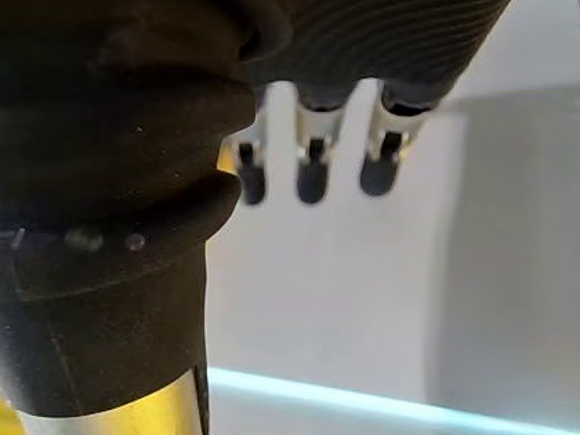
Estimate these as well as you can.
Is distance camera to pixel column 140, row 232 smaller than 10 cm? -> Yep.
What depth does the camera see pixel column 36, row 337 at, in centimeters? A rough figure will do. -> 7
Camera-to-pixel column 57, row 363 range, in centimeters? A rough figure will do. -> 7
